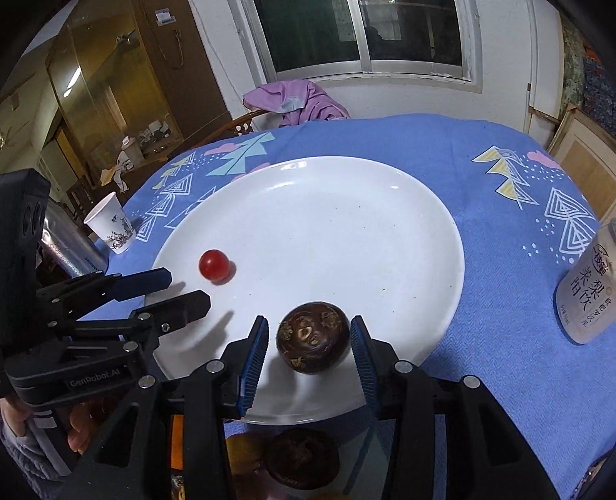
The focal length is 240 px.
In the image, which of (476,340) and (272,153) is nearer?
(476,340)

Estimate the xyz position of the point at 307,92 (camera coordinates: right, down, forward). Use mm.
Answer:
(-7, -672, 761)

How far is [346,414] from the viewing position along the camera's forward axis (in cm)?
12.2

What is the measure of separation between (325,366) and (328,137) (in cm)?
33.8

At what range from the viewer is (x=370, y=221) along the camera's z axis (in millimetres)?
207

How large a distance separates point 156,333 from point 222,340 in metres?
0.062

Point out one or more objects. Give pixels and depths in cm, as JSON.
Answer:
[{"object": "chestnut", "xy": [314, 339], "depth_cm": 12.2}]

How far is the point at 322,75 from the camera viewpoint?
0.998 meters

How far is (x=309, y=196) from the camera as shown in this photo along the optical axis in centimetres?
25.0

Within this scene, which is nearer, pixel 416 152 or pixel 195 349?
pixel 195 349

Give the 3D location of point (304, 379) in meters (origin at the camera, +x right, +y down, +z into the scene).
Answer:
(-0.003, 0.068, 0.125)

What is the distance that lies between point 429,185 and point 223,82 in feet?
4.473

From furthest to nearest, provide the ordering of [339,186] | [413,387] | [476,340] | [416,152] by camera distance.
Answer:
[416,152] → [339,186] → [476,340] → [413,387]

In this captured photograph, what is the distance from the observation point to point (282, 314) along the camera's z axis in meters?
0.167

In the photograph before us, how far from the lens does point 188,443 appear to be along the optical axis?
0.041m

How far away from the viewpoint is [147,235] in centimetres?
30.4

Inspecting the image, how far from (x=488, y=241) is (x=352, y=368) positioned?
0.168 metres

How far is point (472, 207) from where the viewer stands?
19.9cm
